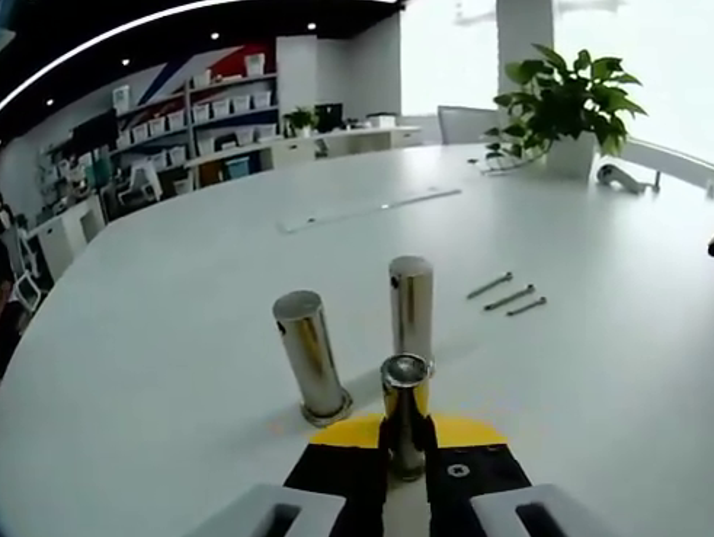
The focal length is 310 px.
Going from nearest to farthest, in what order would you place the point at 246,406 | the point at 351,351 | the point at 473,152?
the point at 246,406
the point at 351,351
the point at 473,152

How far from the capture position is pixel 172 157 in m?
4.141

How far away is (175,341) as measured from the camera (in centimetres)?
20.3

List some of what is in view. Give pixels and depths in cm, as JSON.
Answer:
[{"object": "silver cylindrical metal pin", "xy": [406, 398], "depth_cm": 8.6}]

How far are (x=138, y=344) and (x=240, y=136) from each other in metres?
5.120

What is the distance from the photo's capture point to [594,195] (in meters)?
0.472

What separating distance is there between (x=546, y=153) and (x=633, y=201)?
246 millimetres

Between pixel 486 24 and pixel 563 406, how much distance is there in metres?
3.620

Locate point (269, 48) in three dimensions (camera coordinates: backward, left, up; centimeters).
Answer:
(-426.4, 167.2, 382.6)

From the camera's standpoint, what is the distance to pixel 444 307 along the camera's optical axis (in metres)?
0.209

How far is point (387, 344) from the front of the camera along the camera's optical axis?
0.183 m

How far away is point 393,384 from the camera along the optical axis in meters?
0.085

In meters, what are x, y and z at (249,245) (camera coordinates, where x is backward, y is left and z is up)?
(-0.356, 0.130, 0.028)

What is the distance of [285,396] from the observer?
0.153 metres

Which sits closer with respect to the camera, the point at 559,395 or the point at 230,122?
the point at 559,395

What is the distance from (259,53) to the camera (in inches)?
166.65

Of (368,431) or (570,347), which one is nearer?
(368,431)

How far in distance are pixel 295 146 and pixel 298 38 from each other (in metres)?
3.551
